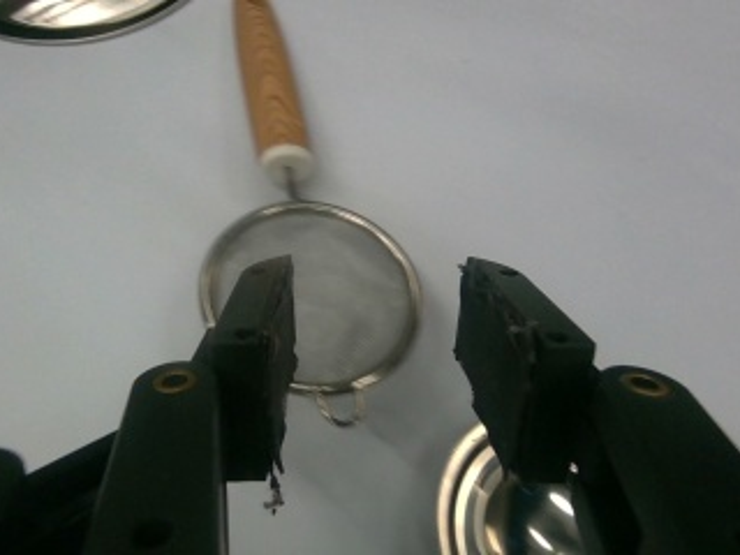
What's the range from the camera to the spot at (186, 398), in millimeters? 66 mm.
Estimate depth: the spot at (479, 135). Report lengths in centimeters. 23 cm.
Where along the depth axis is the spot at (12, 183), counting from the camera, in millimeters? 190 mm.
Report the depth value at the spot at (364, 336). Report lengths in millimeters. 182 mm.
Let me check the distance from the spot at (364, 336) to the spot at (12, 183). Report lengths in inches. 6 in.
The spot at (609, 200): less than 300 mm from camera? Yes.
